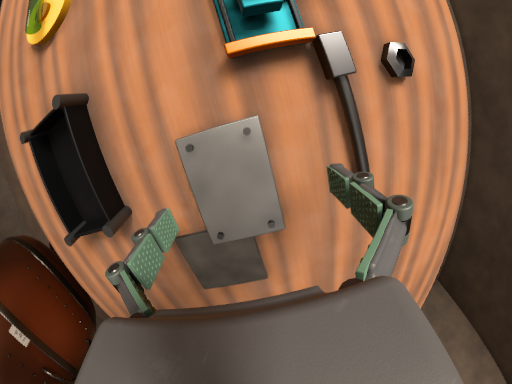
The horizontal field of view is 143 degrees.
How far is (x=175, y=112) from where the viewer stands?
0.624 feet

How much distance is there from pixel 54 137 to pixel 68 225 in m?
0.125

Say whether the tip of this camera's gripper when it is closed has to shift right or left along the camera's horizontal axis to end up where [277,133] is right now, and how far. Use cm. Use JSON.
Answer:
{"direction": "right", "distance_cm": 2.8}

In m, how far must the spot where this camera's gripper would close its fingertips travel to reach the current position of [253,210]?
0.056

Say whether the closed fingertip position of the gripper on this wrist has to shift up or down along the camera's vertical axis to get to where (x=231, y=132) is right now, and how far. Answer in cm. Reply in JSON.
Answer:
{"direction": "up", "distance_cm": 6.5}

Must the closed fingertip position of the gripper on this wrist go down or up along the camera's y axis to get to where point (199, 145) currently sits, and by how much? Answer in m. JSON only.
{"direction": "up", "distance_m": 0.054}

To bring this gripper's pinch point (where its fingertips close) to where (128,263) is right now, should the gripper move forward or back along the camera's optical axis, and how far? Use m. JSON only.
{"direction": "back", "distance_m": 0.067}

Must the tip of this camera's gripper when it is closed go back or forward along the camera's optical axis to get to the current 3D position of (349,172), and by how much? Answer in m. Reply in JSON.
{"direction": "back", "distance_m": 0.033}

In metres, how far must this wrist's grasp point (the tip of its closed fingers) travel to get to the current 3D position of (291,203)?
0.083

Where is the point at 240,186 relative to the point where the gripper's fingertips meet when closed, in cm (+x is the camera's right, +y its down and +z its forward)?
(-1.0, -1.2, 4.4)

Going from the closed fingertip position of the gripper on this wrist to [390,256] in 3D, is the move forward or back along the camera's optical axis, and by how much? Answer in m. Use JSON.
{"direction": "back", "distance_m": 0.100}

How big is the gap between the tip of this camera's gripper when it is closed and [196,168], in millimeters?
73

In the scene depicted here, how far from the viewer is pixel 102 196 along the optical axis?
0.189 m

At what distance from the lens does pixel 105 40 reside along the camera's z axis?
14.6cm

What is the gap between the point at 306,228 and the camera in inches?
9.93

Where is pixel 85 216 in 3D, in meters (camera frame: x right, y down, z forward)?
(-0.252, 0.036, 0.230)

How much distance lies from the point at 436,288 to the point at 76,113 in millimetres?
2989

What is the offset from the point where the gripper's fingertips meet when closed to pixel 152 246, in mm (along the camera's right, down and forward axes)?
(-67, 32, -40)

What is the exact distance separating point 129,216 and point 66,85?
20.1cm

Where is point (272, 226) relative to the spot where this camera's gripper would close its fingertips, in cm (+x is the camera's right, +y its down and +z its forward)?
(2.5, 3.2, 5.6)
